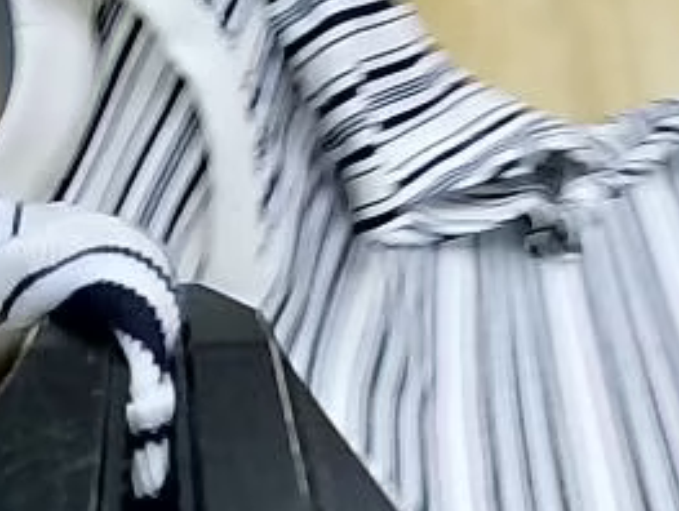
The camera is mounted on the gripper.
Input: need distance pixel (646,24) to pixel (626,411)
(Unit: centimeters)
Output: Estimated: 24.8 cm.
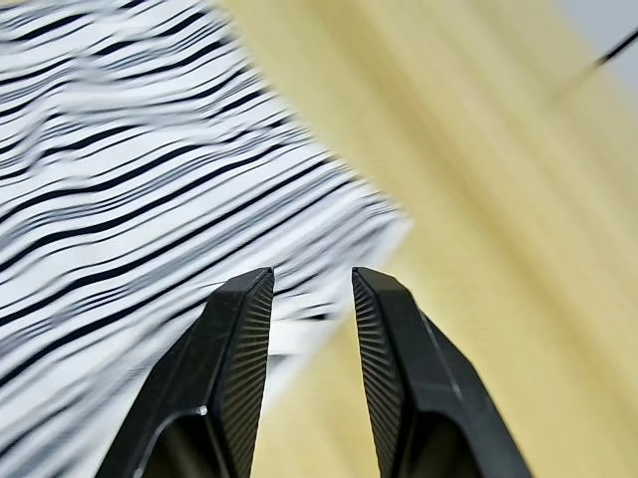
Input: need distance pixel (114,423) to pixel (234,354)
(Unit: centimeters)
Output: Estimated: 7.7 cm.
